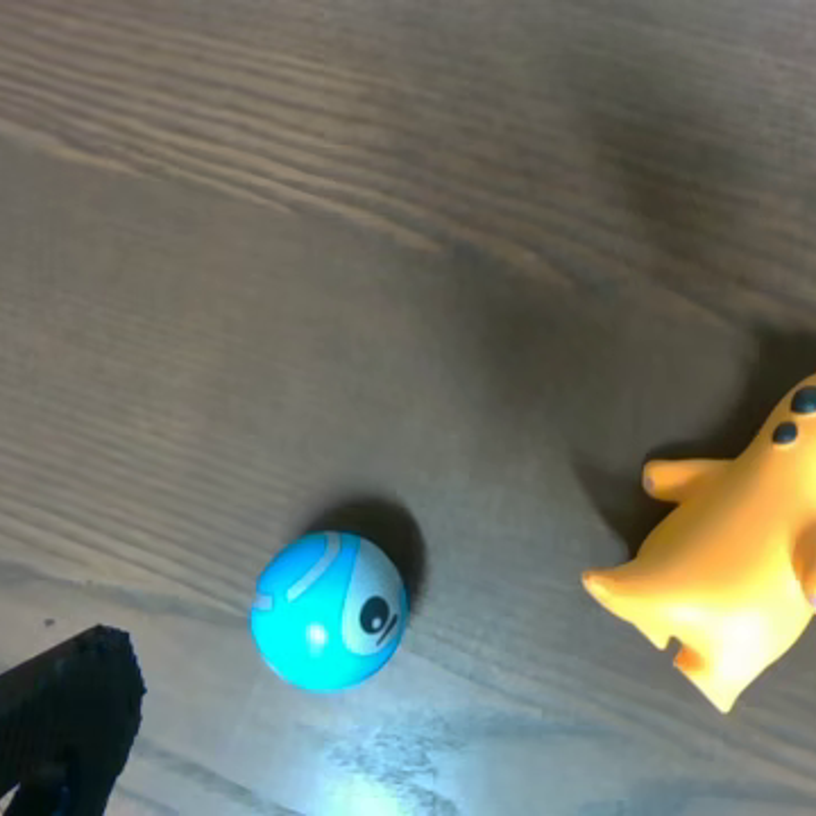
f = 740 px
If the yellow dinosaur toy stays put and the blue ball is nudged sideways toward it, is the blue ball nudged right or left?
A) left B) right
B
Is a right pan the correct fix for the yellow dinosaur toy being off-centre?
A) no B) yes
B
